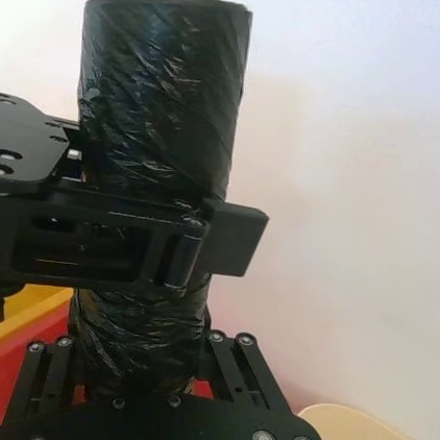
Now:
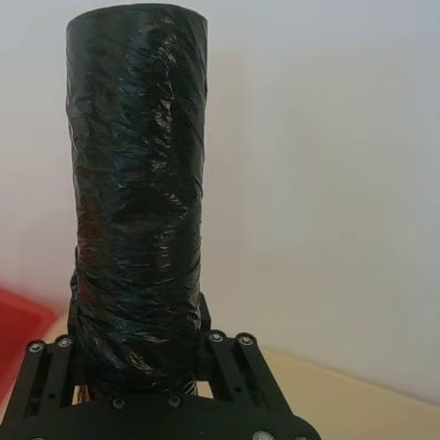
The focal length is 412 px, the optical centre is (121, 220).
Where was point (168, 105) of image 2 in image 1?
moved
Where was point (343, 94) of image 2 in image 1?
out of view
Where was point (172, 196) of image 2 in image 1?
moved
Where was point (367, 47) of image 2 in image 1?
out of view
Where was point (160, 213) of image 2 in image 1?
moved
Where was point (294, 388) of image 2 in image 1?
out of view
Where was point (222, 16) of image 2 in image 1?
out of view
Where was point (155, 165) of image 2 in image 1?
moved
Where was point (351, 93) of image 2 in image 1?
out of view
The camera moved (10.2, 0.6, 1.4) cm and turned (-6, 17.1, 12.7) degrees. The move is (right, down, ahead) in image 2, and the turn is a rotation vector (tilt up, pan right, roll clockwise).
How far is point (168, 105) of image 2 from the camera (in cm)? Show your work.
In image 1: it moved, so can't triangulate
Estimated depth ≈ 10.7 cm
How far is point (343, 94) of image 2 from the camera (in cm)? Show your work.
In image 1: out of view, so can't triangulate
Estimated depth ≈ 23.2 cm
